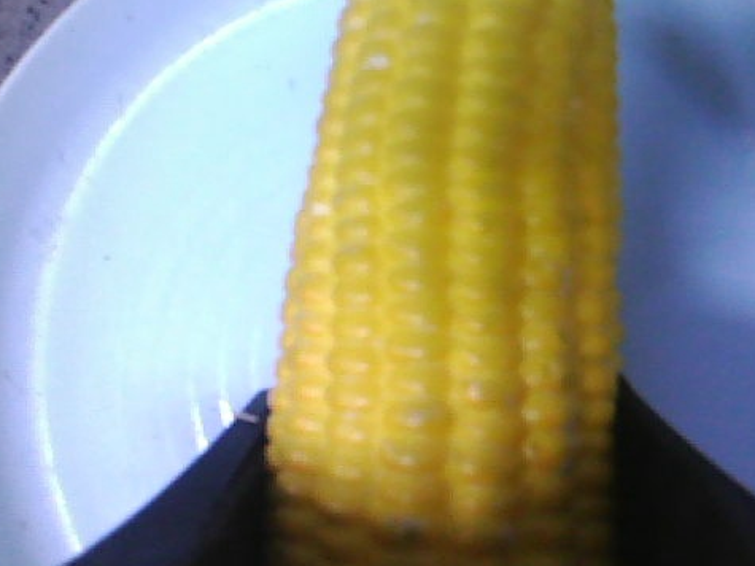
TCP delta to the plate at (105, 264) - 0.071 metres left; 0.006 metres up; 0.053 metres forward
